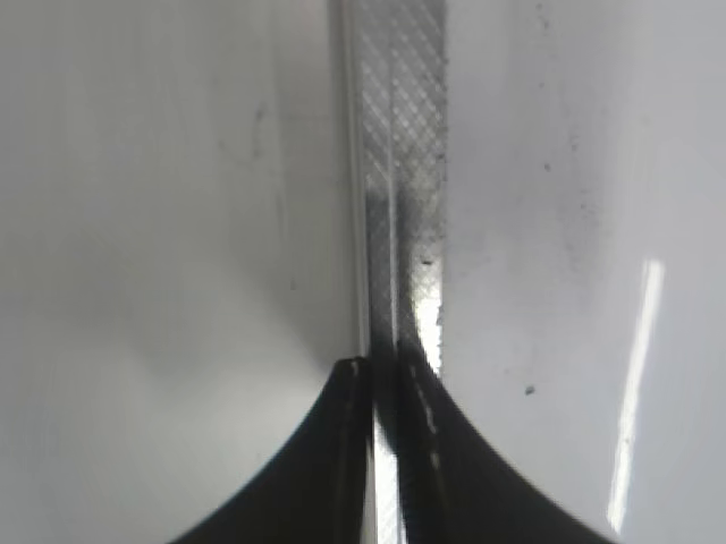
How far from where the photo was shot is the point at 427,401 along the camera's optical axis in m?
0.097

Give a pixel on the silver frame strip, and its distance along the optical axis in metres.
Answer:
[399,170], 0.105 metres

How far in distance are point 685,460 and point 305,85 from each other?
0.131m

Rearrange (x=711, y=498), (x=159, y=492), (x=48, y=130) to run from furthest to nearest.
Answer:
(x=711, y=498)
(x=159, y=492)
(x=48, y=130)

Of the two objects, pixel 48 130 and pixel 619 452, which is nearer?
pixel 48 130

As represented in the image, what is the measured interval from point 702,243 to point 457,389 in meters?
0.062

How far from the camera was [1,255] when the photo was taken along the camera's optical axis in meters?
0.106

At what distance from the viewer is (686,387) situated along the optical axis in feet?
0.443

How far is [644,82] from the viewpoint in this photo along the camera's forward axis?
10.8 cm

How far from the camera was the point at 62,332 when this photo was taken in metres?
0.112

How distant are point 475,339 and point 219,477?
67mm

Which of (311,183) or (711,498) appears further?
(711,498)

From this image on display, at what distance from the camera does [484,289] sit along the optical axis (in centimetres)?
11.7

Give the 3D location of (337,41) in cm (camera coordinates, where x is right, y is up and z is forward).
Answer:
(-0.4, 3.7, 9.9)

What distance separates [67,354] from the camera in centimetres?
11.4

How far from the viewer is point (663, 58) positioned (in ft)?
0.352

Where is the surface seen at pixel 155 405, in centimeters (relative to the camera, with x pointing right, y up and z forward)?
(-4.5, -3.3, 12.1)

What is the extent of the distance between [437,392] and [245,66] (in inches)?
2.67
